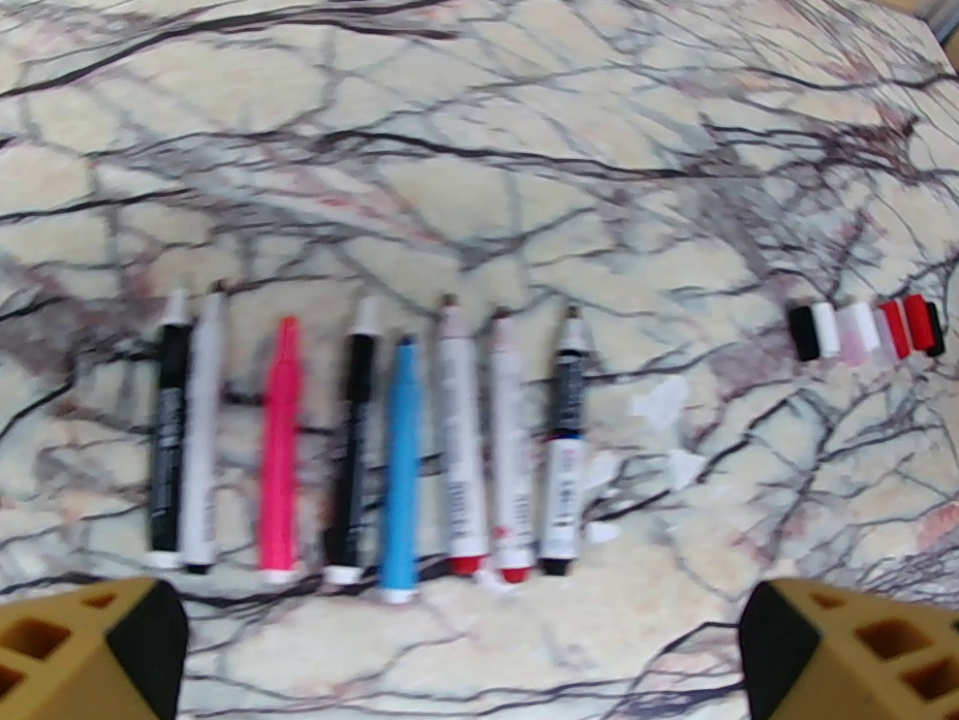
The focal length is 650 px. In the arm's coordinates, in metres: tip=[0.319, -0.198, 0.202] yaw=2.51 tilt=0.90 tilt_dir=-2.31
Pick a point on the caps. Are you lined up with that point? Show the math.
Caps: at (866, 328)
Going straight down, the gripper lands at: (379, 586)
Gap right in the picture ~ 0.292 m
Gap up in the picture ~ 0.127 m
Picture right, in the arm's axes = (cos(yaw), sin(yaw)) = (cos(2.51), sin(2.51)) = (-0.807, 0.590)
Picture up, in the arm's axes = (-sin(yaw), cos(yaw)) = (-0.590, -0.807)
Move = gap right * picture right + gap up * picture up = 0.292 * (-0.807, 0.590) + 0.127 * (-0.590, -0.807) = (-0.311, 0.070) m
New position = tip + move = (0.319, -0.198) + (-0.311, 0.070) = (0.008, -0.128) m
Distance to move = sqrt((-0.311)**2 + 0.070**2) = 0.319 m
Lined up (within 0.02 m)? 0.319 >= 0.02, so no
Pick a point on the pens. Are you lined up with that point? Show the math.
Pens: at (352, 450)
Going straight down, the gripper lands at: (379, 586)
Gap right in the picture ~ -0.013 m
Gap up in the picture ~ 0.060 m
Picture right, in the arm's axes = (cos(yaw), sin(yaw)) = (cos(2.51), sin(2.51)) = (-0.807, 0.590)
Picture up, in the arm's axes = (-sin(yaw), cos(yaw)) = (-0.590, -0.807)
Move = gap right * picture right + gap up * picture up = -0.013 * (-0.807, 0.590) + 0.060 * (-0.590, -0.807) = (-0.025, -0.056) m
New position = tip + move = (0.319, -0.198) + (-0.025, -0.056) = (0.294, -0.254) m
Distance to move = sqrt((-0.025)**2 + (-0.056)**2) = 0.061 m
Lined up (within 0.02 m)? 0.061 >= 0.02, so no
